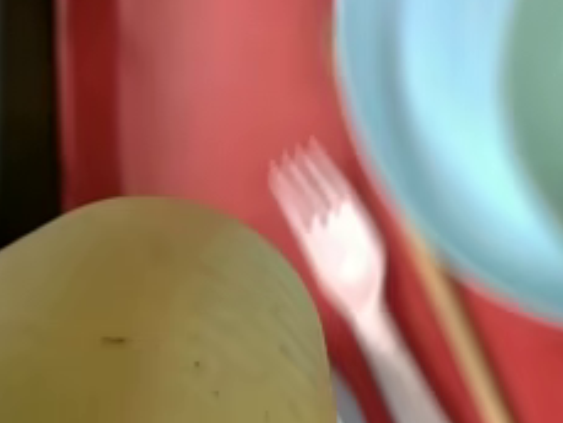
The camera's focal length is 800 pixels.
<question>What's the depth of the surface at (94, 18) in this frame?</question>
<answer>The depth of the surface at (94, 18) is 0.294 m.</answer>
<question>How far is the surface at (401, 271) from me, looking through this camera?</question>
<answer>The surface at (401, 271) is at a depth of 0.266 m.</answer>
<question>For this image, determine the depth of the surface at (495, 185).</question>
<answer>The range from the camera to the surface at (495, 185) is 0.247 m.</answer>
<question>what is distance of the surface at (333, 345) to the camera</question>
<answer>From the lens, the surface at (333, 345) is about 0.277 m away.</answer>
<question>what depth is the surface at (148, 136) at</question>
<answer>The depth at the surface at (148, 136) is 0.299 m.</answer>
